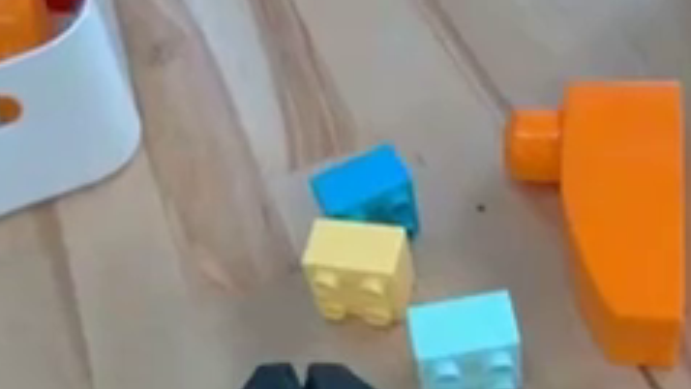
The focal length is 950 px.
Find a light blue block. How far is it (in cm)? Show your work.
Location: (460, 332)
Edge pixels: (416, 361), (519, 343)
Span in the image = √((519 - 416)² + (361 - 343)²) = 105 px
Actual span ≈ 3.1 cm
Depth = focal length · actual span / span in the image = 950 · 3.1 / 105 = 28.0 cm
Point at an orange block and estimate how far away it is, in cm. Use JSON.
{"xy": [602, 146], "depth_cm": 31.3}
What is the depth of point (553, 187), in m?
0.347
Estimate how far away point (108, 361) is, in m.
0.355
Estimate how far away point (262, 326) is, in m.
0.346
